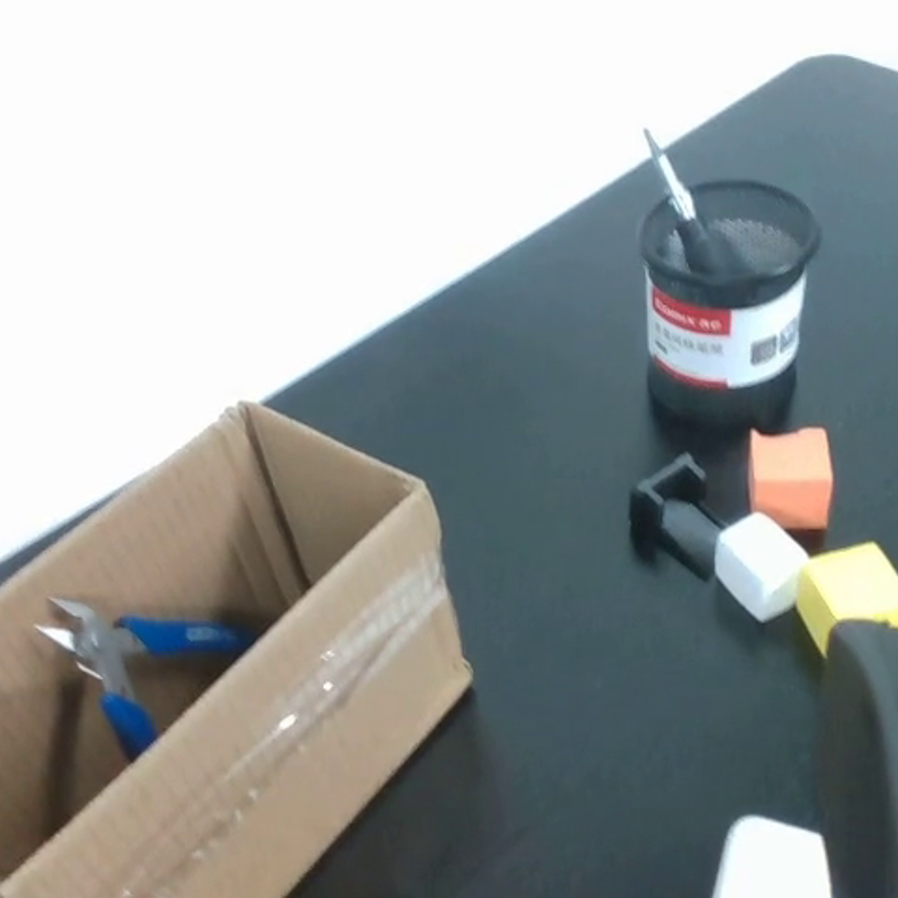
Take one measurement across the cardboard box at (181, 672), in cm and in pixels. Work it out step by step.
Real size ≈ 16.2 cm
Edge pixels: (71, 533), (322, 852)
Size in the image = sqrt((322 - 71)^2 + (852 - 533)^2) = 406 px
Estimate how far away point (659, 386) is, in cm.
63.0
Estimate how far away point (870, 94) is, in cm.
81.4
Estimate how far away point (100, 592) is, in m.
0.464
